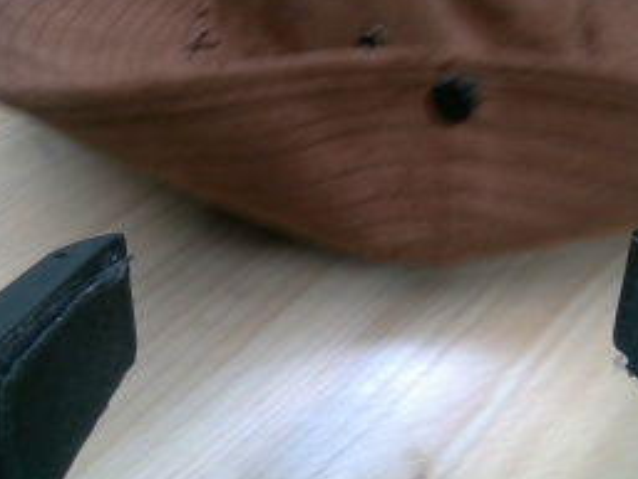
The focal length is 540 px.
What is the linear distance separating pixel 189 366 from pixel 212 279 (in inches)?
1.28

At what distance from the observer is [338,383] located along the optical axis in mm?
166

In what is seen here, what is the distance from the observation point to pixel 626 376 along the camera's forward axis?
16.2 cm

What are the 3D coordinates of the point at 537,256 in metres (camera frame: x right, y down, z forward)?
(0.077, 0.006, 0.189)

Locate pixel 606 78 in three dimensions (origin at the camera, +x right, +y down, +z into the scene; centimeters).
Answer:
(7.1, -4.0, 13.0)

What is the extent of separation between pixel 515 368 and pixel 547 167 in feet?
0.202

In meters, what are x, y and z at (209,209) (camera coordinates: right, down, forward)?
(-0.042, -0.012, 0.208)

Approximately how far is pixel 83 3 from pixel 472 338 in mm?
231

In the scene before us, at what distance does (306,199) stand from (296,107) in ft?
0.093

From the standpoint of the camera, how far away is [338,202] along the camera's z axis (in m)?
0.156

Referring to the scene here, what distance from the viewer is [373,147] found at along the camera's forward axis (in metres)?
0.149

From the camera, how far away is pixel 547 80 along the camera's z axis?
14.0 centimetres

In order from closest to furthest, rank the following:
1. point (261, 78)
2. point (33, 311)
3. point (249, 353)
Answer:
point (33, 311), point (261, 78), point (249, 353)

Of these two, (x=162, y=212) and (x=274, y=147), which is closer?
(x=274, y=147)

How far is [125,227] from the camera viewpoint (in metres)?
0.204

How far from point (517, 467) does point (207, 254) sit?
4.77 inches

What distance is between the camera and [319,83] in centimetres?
13.8

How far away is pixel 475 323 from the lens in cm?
17.7

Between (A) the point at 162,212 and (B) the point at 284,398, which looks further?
(A) the point at 162,212

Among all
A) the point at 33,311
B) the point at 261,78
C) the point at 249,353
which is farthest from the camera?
the point at 249,353

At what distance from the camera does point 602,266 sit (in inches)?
7.31

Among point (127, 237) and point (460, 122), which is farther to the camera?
point (127, 237)

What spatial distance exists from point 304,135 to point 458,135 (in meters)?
0.043
